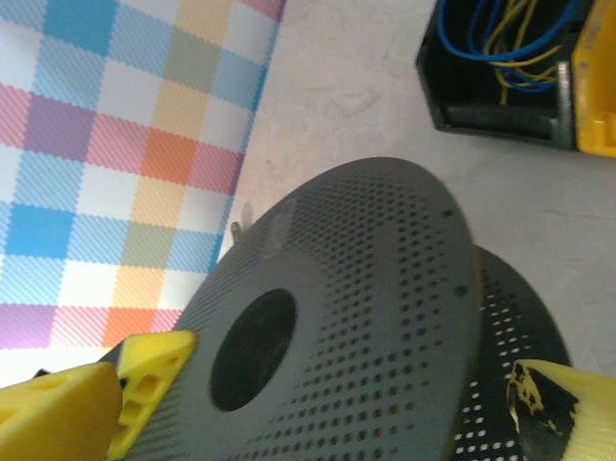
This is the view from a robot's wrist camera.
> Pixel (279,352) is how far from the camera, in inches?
7 inches.
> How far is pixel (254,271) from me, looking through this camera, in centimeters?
19 centimeters.
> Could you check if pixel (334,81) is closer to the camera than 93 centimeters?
Yes.
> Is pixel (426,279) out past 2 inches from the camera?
Yes.
